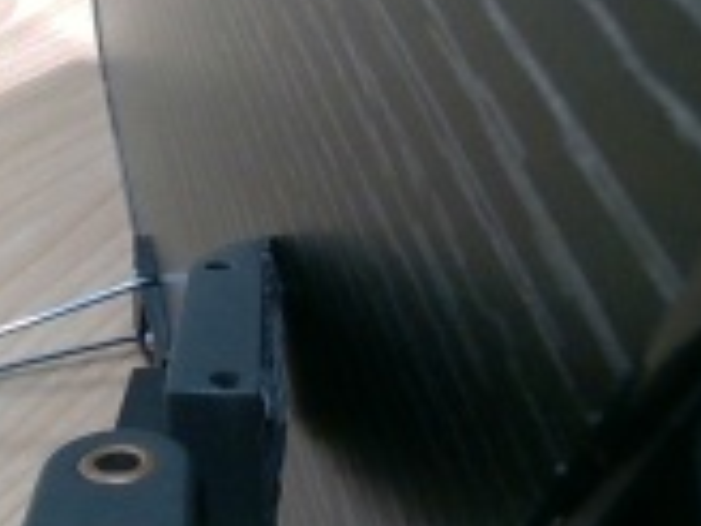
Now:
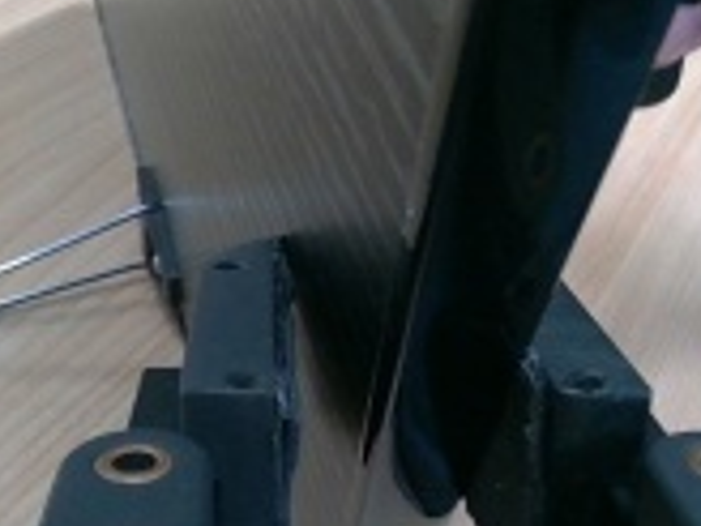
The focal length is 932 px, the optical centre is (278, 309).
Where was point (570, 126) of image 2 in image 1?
moved
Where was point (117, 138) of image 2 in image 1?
[104, 191]
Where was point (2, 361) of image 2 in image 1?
out of view
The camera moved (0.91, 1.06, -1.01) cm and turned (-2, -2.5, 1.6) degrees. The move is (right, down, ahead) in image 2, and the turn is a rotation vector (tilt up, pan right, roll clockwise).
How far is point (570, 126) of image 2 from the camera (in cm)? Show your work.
Match in image 1: it moved, so can't triangulate
Depth ≈ 6.7 cm
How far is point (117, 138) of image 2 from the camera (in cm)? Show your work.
Match in image 1: (104, 191)
Lens distortion: small
Corrected for the turn = (104, 191) rotated by (2, 2.5, -1.6) degrees = (141, 163)
Disparity in y = 163 − 138 = 25 px
Pixels from centre = 163 − 309 = -146 px
Depth = (focal length × move down − pixels from centre × move ahead) ÷ disparity = (932 × 1.06 − (-146) × (-1.01)) ÷ 25 = (987.92 − 147.46) ÷ 25 = 840.46 ÷ 25 = 33.6 cm
